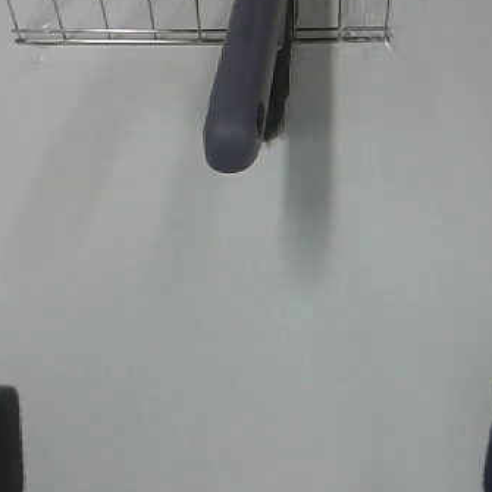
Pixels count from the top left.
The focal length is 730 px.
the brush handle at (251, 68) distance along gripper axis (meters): 0.28
